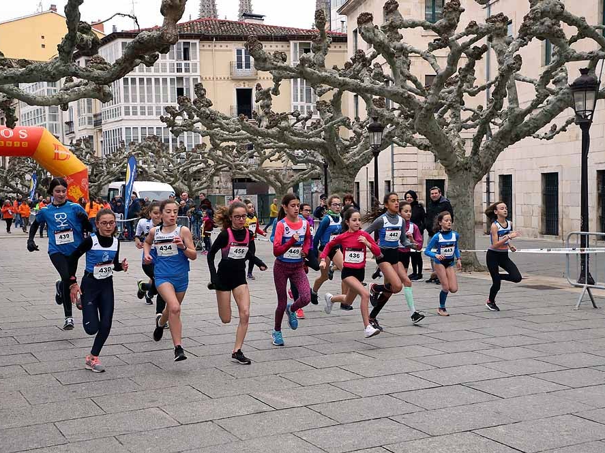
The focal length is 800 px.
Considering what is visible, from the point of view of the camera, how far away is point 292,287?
9189mm

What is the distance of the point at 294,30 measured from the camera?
5967cm

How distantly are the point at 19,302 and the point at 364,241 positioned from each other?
242 inches

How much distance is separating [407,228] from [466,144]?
2829 centimetres

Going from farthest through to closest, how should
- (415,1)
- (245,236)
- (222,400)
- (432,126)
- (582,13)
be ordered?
(415,1) > (582,13) > (432,126) > (245,236) > (222,400)

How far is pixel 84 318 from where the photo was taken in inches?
298

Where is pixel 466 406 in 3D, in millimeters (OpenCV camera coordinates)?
(1250, 1369, 6045)

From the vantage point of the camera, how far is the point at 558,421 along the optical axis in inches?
221

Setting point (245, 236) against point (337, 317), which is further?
point (337, 317)

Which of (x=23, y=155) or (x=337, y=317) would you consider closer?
(x=337, y=317)

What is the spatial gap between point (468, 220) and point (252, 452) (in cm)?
1280

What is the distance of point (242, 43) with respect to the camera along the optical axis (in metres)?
58.9

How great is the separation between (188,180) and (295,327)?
3822 cm

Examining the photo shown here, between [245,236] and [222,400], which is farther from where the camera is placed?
[245,236]

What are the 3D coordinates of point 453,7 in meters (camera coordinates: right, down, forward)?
(2.69, -3.89, 14.12)

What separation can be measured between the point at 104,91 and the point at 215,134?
40.3ft

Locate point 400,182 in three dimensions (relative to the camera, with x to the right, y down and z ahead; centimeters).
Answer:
(486, -221, 3967)

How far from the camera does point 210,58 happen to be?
59271 mm

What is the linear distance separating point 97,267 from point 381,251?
12.2 feet

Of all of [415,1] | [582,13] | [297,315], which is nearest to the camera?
[297,315]

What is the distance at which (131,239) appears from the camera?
99.1 feet

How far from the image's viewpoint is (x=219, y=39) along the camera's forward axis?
5898 centimetres

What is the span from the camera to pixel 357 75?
18.3 meters
